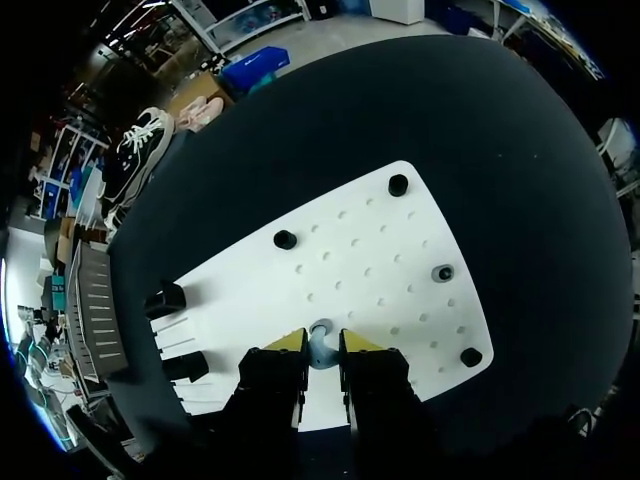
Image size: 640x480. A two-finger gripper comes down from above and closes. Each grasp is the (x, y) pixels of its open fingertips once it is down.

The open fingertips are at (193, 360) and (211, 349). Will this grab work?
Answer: Yes

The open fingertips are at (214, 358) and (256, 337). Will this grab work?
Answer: No

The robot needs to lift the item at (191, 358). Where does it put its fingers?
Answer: [[195, 341], [212, 383]]

